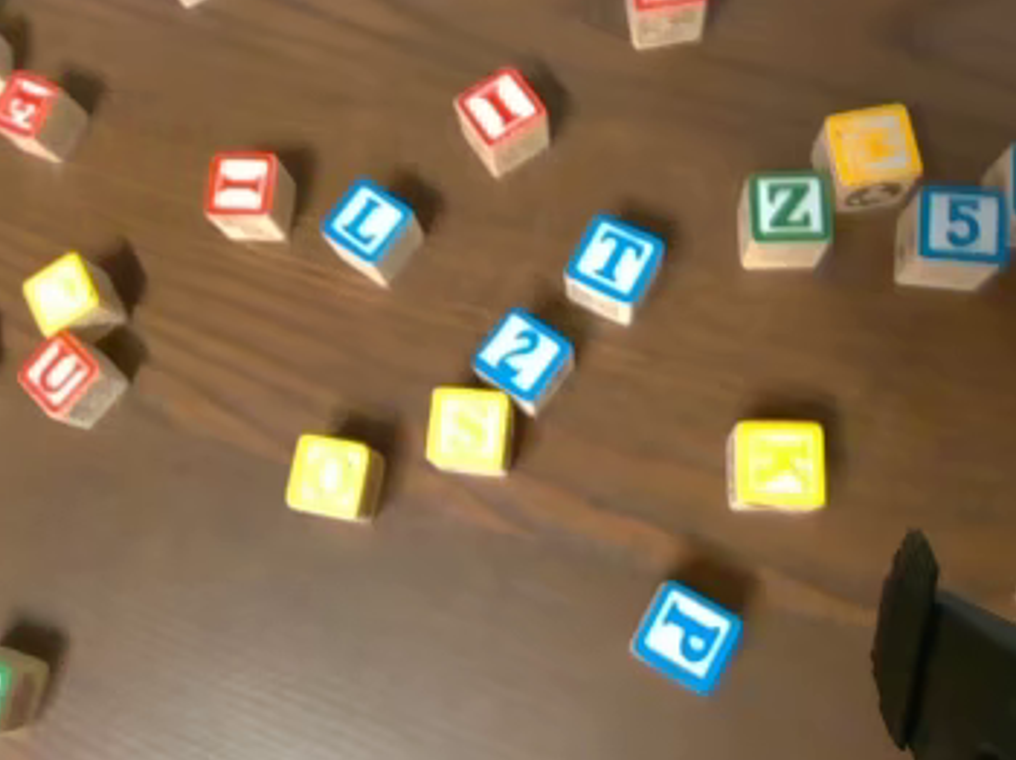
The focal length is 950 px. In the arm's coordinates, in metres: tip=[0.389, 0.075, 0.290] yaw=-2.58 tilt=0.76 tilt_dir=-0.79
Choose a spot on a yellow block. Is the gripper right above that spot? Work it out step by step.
Yellow block: pixel (468, 422)
Going straight down, the gripper lands at: (544, 672)
Gap right in the picture ≈ -0.023 m
Gap up in the picture ≈ 0.093 m
Picture right, in the arm's axes = (cos(yaw), sin(yaw)) = (cos(-2.58), sin(-2.58)) = (-0.846, -0.533)
Picture up, in the arm's axes = (-sin(yaw), cos(yaw)) = (0.533, -0.846)
Move = gap right × picture right + gap up × picture up = -0.023 × (-0.846, -0.533) + 0.093 × (0.533, -0.846) = (0.069, -0.066) m
New position = tip + move = (0.389, 0.075) + (0.069, -0.066) = (0.458, 0.009) m
Distance to move = √(0.069² + (-0.066)²) = 0.095 m
Lined up (within 0.02 m)? 0.095 ≥ 0.02, so no
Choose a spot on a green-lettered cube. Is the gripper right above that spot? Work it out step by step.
Green-lettered cube: pixel (785, 213)
Going straight down, the gripper lands at: (544, 672)
Gap right in the picture ≈ 0.102 m
Gap up in the picture ≈ 0.168 m
Picture right, in the arm's axes = (cos(yaw), sin(yaw)) = (cos(-2.58), sin(-2.58)) = (-0.846, -0.533)
Picture up, in the arm's axes = (-sin(yaw), cos(yaw)) = (0.533, -0.846)
Move = gap right × picture right + gap up × picture up = 0.102 × (-0.846, -0.533) + 0.168 × (0.533, -0.846) = (0.003, -0.196) m
New position = tip + move = (0.389, 0.075) + (0.003, -0.196) = (0.392, -0.121) m
Distance to move = √(0.003² + (-0.196)²) = 0.196 m
Lined up (within 0.02 m)? 0.196 ≥ 0.02, so no
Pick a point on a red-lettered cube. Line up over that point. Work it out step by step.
Red-lettered cube: pixel (500, 108)
Going straight down, the gripper lands at: (544, 672)
Gap right in the picture ≈ -0.005 m
Gap up in the picture ≈ 0.227 m
Picture right, in the arm's axes = (cos(yaw), sin(yaw)) = (cos(-2.58), sin(-2.58)) = (-0.846, -0.533)
Picture up, in the arm's axes = (-sin(yaw), cos(yaw)) = (0.533, -0.846)
Move = gap right × picture right + gap up × picture up = -0.005 × (-0.846, -0.533) + 0.227 × (0.533, -0.846) = (0.125, -0.189) m
New position = tip + move = (0.389, 0.075) + (0.125, -0.189) = (0.514, -0.114) m
Distance to move = √(0.125² + (-0.189)²) = 0.227 m
Lined up before moving (within 0.02 m)? 0.227 ≥ 0.02, so no
